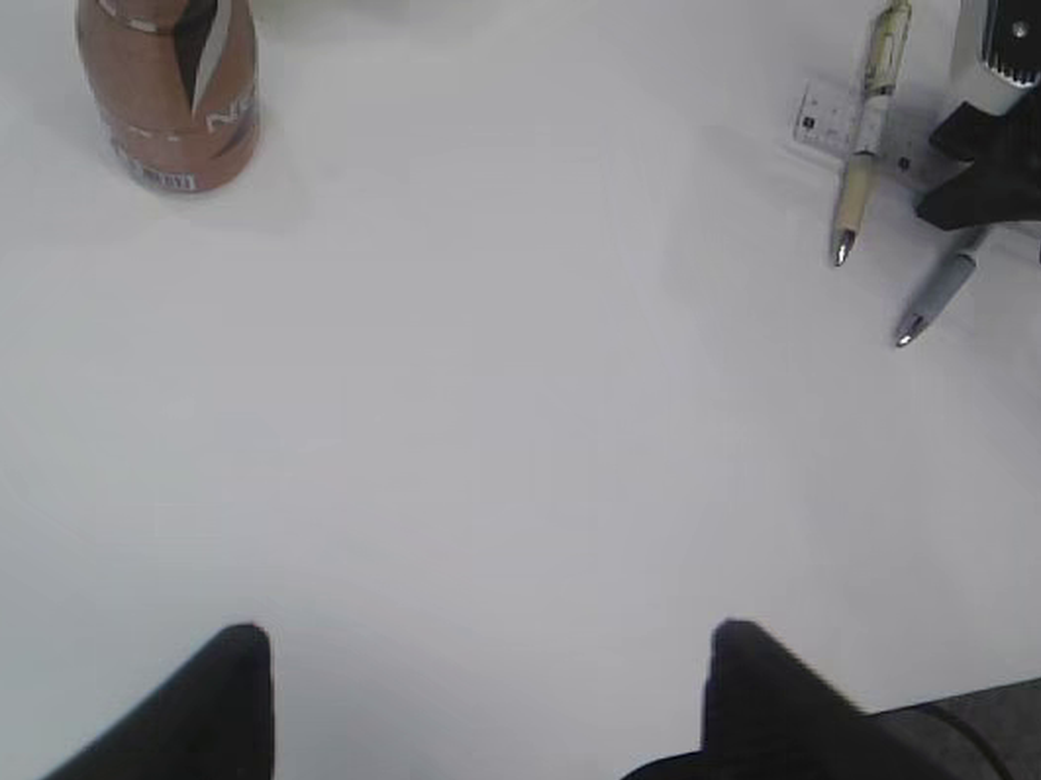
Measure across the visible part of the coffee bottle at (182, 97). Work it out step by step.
Actual size ≈ 5.3 cm
Opposite edges: (95, 97), (257, 97)
Size in the image = 257 − 95 = 162 px
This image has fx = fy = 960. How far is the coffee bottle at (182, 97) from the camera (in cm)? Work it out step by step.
Depth = focal length × actual size / size in the image = 960 × 5.3 / 162 = 31.4 cm
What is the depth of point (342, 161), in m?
0.408
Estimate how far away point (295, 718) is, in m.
0.368
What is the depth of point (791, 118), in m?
0.462
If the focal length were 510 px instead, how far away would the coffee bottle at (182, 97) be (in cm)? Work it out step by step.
Depth = focal length × actual size / size in the image = 510 × 5.3 / 162 = 16.7 cm
